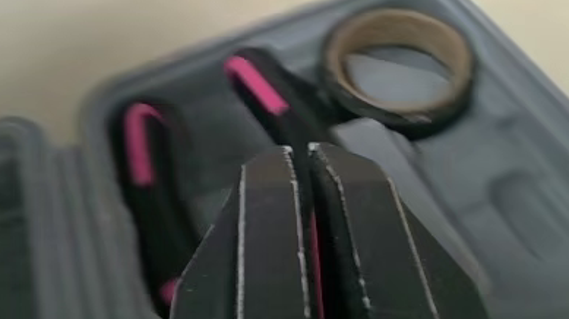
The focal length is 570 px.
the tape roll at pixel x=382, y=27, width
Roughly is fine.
roughly 4 cm

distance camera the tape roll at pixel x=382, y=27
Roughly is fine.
roughly 16 cm

